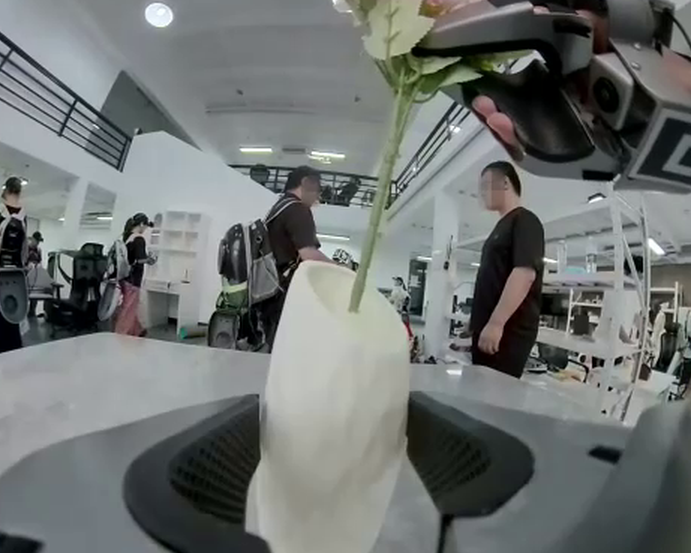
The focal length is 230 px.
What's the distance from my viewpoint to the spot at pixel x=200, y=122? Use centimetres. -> Approximately 502.1 cm.
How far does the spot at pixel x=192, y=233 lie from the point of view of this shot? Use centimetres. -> Approximately 302.9 cm.
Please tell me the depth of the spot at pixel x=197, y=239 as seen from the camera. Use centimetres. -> Approximately 302.7 cm.
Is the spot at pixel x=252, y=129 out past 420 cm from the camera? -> Yes.
